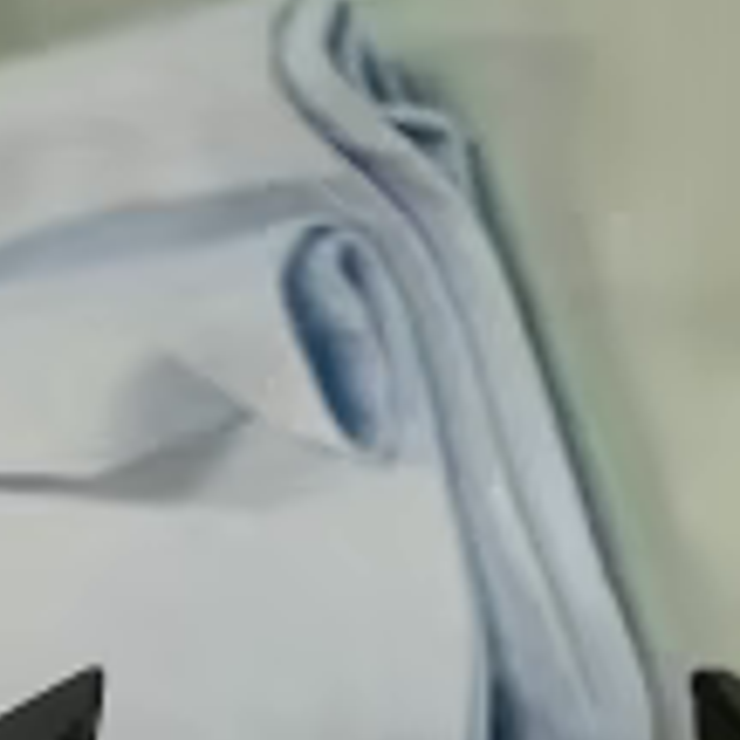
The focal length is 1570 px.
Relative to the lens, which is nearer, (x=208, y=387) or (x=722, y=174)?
(x=722, y=174)

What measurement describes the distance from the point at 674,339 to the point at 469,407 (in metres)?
0.035

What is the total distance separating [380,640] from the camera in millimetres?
258

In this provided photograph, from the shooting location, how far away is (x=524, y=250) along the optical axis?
0.688ft

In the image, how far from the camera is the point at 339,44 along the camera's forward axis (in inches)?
8.41

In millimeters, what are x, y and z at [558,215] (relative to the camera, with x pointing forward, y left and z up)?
(204, -24, 20)

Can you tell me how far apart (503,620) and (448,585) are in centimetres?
1.0

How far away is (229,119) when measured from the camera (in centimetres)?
22.6

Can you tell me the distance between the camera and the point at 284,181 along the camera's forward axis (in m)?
0.226

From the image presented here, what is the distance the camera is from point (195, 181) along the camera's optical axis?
235 mm

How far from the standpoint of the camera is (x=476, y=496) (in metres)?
0.231

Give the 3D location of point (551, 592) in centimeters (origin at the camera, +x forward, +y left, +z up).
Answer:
(23.3, -2.7, -3.3)

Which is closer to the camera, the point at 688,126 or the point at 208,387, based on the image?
the point at 688,126

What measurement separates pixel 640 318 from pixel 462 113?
3.6 cm

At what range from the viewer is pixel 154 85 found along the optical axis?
0.233m

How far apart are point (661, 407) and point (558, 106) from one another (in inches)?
1.66

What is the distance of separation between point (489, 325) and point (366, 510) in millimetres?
47

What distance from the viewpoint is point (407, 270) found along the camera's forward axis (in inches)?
8.66

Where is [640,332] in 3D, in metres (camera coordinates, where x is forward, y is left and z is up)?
(0.204, -0.035, 0.005)

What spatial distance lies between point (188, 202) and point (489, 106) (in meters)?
0.056
